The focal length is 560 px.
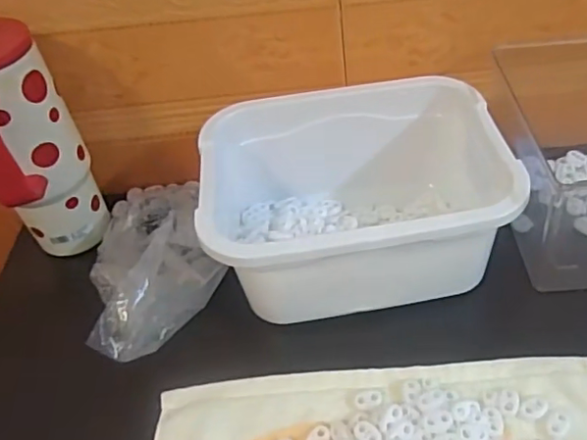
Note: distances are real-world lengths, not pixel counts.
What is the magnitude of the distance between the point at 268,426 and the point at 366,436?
0.078 meters

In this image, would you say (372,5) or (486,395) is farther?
(372,5)

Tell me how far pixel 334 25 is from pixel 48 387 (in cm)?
49.5

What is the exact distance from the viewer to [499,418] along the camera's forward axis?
39.8 centimetres

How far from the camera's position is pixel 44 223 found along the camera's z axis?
0.555m

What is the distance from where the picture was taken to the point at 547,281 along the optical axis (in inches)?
18.84

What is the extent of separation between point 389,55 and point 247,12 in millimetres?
140

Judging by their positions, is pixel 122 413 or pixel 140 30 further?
pixel 122 413

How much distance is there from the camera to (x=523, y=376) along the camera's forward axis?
1.374 ft

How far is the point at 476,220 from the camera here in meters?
0.394

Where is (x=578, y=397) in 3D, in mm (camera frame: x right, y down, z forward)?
(213, 133, 403)

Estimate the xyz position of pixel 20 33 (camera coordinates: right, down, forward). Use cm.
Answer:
(-21.7, -15.0, 46.8)

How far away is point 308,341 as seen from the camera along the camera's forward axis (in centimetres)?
54.2

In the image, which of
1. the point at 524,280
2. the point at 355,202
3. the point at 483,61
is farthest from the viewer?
the point at 355,202

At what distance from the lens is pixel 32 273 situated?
0.623 m

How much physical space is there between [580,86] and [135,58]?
478 mm

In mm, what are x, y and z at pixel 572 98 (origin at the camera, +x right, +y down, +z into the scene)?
(325, -142, 613)

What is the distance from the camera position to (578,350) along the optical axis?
45.8 cm

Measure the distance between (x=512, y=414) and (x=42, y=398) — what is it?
50.0 centimetres

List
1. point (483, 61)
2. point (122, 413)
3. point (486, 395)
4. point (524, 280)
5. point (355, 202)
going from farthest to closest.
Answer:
1. point (122, 413)
2. point (355, 202)
3. point (483, 61)
4. point (524, 280)
5. point (486, 395)

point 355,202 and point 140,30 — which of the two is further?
point 355,202

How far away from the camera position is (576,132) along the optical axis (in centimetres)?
64.3

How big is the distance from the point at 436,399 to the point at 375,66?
0.314 metres
